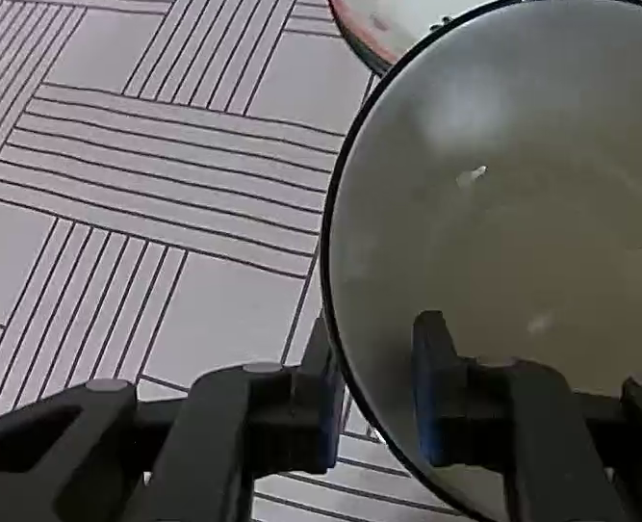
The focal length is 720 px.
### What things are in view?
gripper, bowl, part of another dish, patterned cloth

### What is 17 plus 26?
43

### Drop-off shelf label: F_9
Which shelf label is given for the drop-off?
F_9

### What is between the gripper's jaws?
the rim of a bowl

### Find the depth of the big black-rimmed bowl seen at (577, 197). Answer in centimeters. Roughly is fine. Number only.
17

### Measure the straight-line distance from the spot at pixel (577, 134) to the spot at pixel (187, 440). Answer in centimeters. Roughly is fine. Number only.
13

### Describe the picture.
A black gripper holds the edge of a pale, dark-rimmed bowl above a white surface with black line patterns, with part of another dish at the top.

